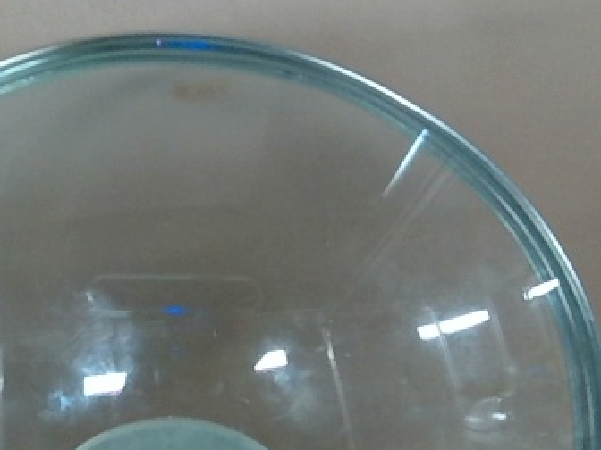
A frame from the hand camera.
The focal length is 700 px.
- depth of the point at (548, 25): 318 mm
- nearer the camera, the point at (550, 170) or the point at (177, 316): The point at (177, 316)
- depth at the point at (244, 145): 267 mm
